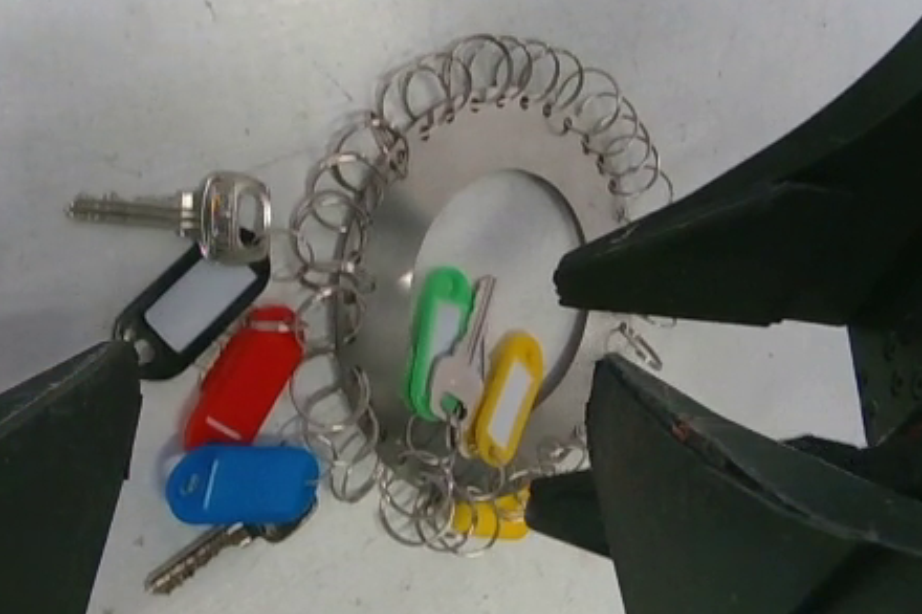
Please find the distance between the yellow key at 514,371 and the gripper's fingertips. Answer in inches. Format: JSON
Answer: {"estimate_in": 5.6}
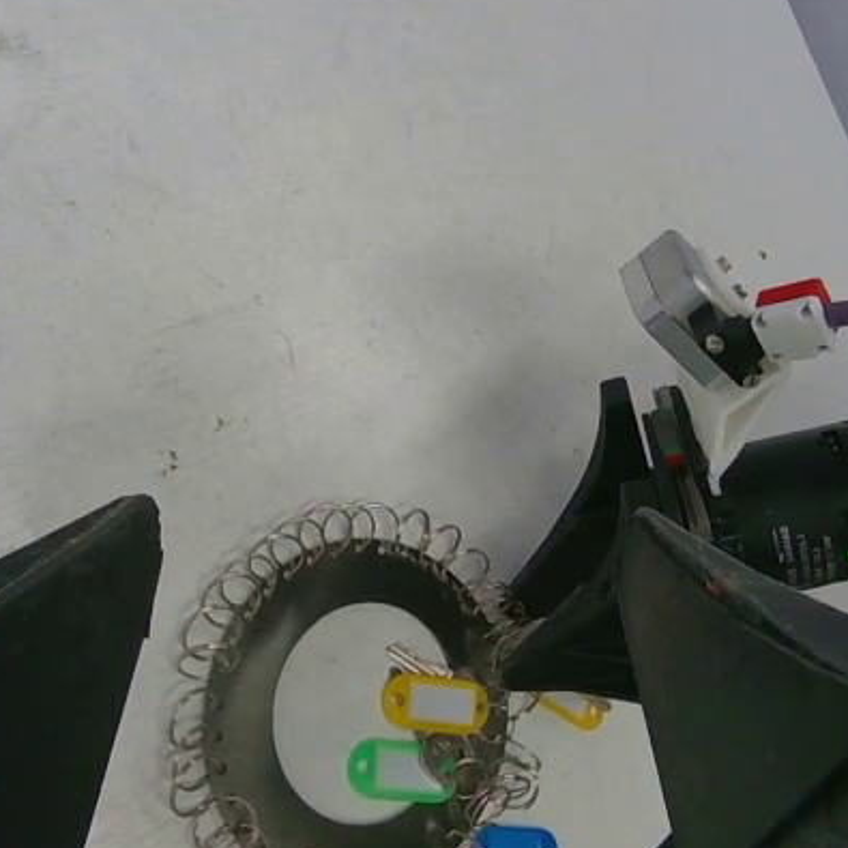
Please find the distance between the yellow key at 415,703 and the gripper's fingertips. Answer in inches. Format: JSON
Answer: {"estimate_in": 8.9}
